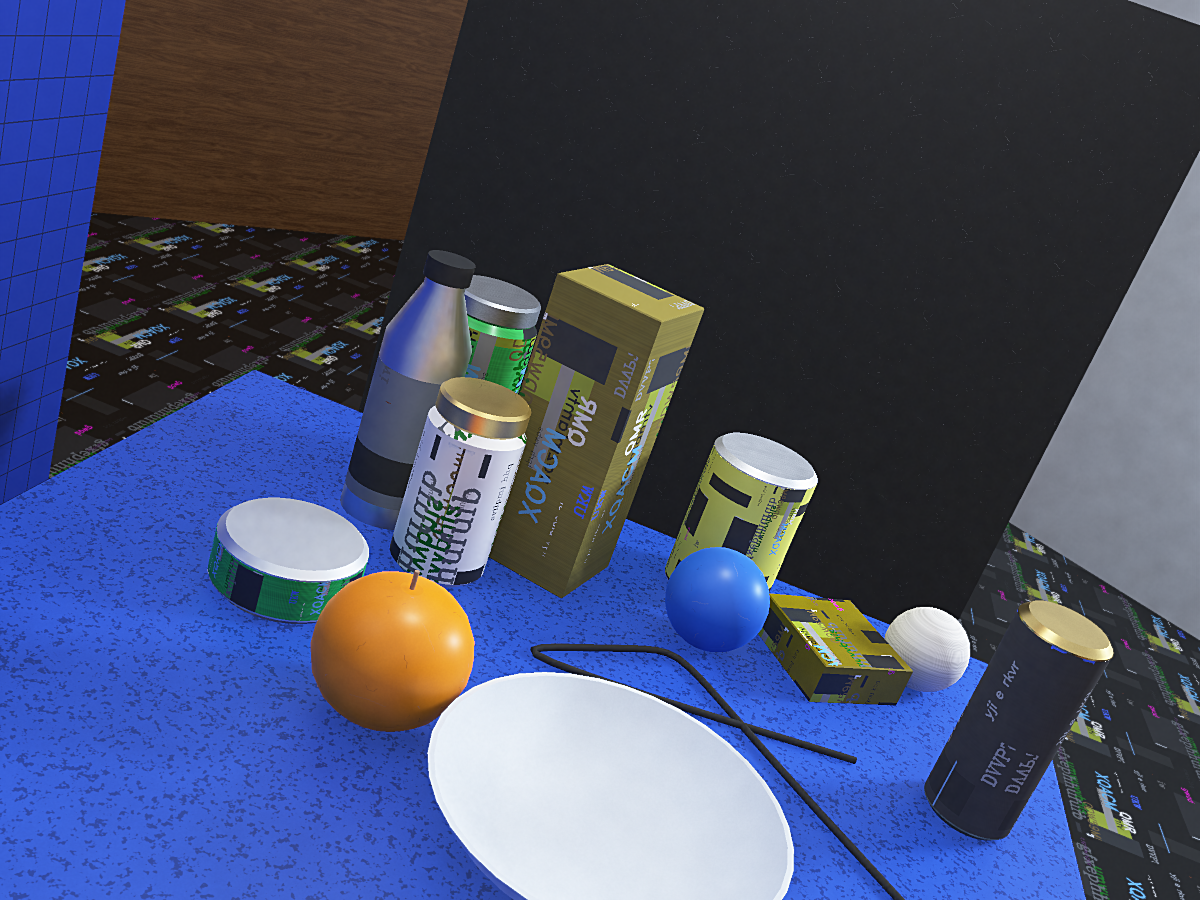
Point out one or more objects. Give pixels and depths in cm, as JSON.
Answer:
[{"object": "ball", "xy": [717, 599], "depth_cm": 73.5}, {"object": "bowl", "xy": [603, 796], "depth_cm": 60.2}]

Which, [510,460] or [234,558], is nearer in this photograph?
[234,558]

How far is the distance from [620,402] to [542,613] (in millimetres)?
142

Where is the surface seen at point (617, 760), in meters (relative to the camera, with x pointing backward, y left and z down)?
(-0.621, -0.009, 0.161)

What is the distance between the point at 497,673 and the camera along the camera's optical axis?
67.6cm

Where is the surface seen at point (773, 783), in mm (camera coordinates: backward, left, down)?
(-666, -96, 185)

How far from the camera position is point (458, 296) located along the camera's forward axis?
74.0 centimetres

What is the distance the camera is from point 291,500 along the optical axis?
0.705 metres

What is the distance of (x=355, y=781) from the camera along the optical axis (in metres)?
0.561

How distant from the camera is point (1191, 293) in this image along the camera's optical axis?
368.2cm

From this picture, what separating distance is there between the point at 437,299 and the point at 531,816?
1.047 feet

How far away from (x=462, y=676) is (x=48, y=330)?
554 millimetres

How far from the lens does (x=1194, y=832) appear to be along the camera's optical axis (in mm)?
2658

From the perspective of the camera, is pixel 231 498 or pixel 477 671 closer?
pixel 477 671

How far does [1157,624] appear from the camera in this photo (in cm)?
371.9

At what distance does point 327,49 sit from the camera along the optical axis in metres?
4.248

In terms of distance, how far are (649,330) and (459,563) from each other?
0.182 metres

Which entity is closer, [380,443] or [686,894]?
[686,894]
